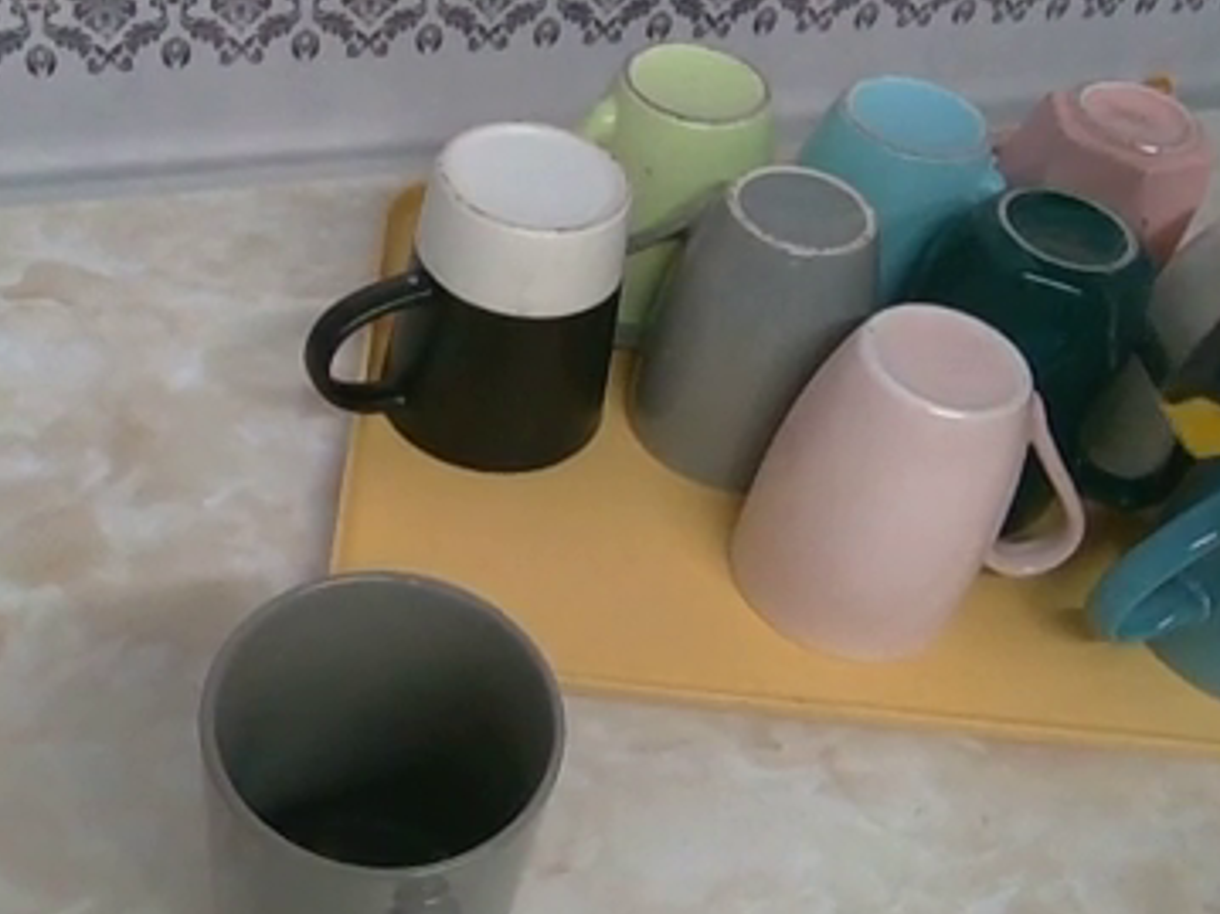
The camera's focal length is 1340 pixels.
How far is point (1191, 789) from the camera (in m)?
0.436
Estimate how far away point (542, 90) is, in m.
0.670
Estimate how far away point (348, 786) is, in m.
0.368
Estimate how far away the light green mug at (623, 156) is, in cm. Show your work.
Physical span ≈ 5.2 cm
Edges: (583, 126), (691, 208)
Span in pixels = √((691 − 583)² + (208 − 126)²) = 136 px
Depth = focal length × physical span ÷ span in pixels = 1340 × 5.2 ÷ 136 = 51.2 cm
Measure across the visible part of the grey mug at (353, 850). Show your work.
Physical span ≈ 6.6 cm
Edges: (213, 824), (517, 881)
Span in pixels = √((517 − 213)² + (881 − 824)²) = 309 px
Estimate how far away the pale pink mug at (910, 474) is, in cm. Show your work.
Physical span ≈ 11.4 cm
Edges: (739, 580), (1034, 399)
Span in pixels = √((1034 − 739)² + (580 − 399)²) = 346 px
Depth = focal length × physical span ÷ span in pixels = 1340 × 11.4 ÷ 346 = 44.2 cm
